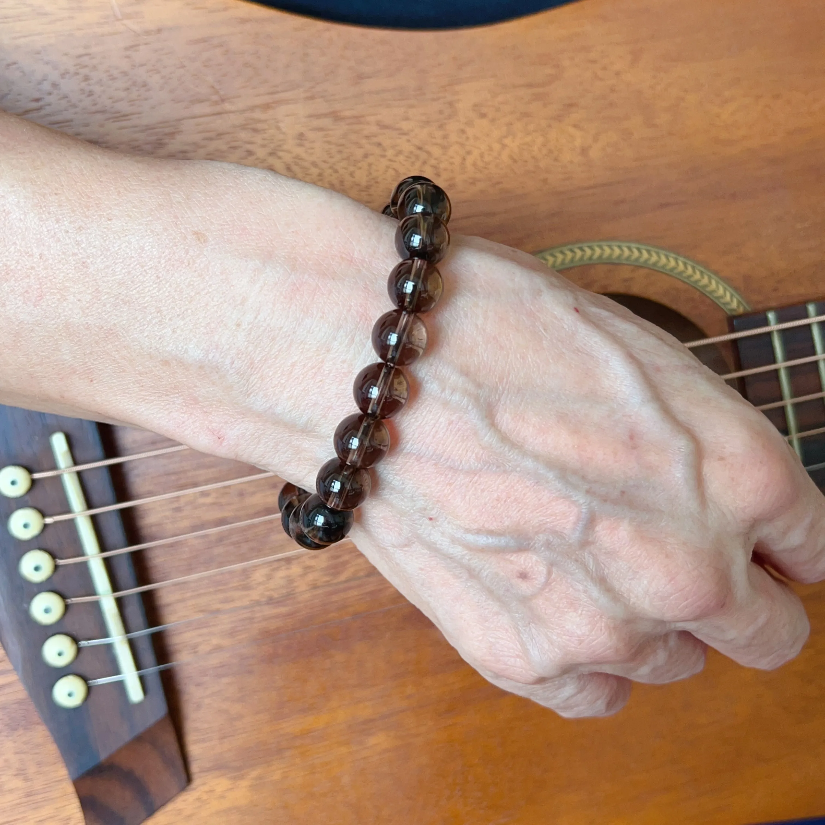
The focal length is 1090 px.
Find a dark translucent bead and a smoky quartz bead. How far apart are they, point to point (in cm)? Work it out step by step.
Dark translucent bead: pixel (380, 390), depth: about 20.6 cm
Smoky quartz bead: pixel (361, 441), depth: about 20.7 cm
Difference in the image plane: about 1.0 cm
Depth difference = 20.7 - 20.6 = 0.1 cm
Distance = sqrt(difference in the image plane^2 + depth difference^2) = sqrt(1.0^2 + 0.1^2) = 1.0 cm
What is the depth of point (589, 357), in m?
0.221
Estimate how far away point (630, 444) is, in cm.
21.8
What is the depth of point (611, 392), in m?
0.220
